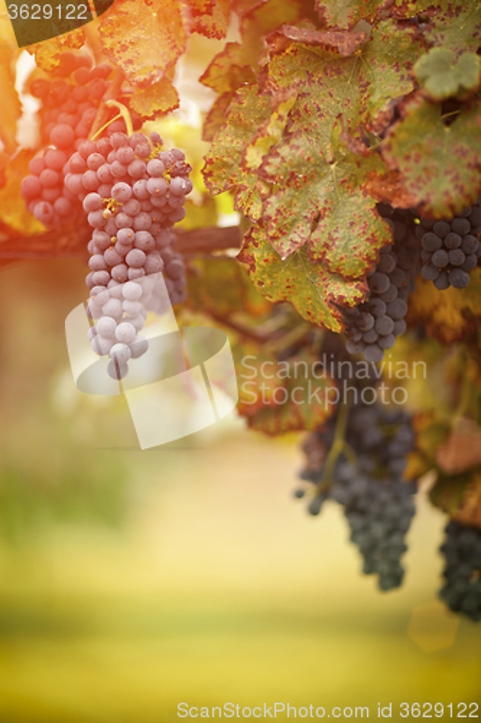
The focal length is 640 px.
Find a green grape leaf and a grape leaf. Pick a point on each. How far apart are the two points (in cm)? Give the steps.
Green grape leaf: pixel (344, 78), depth ≈ 42.8 cm
Grape leaf: pixel (322, 206), depth ≈ 41.8 cm
Offset across the image ≈ 8.9 cm
Depth offset = 42.8 - 41.8 = 1.0 cm
Distance = √(offset across the image² + depth offset²) = √(8.9² + 1.0²) = 9.0 cm
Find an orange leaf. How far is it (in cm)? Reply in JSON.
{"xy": [155, 100], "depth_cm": 46.4}
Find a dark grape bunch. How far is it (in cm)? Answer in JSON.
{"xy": [129, 236], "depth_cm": 44.0}
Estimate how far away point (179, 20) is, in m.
0.466
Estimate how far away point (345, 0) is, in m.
0.428
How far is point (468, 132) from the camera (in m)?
0.382
